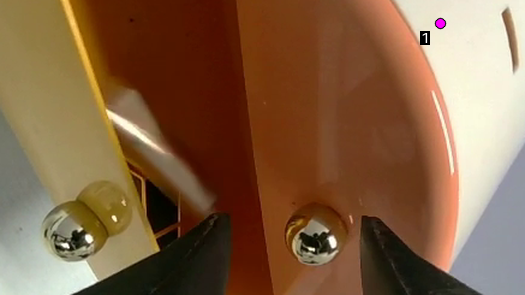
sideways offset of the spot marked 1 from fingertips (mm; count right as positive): +42
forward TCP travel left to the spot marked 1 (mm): 34
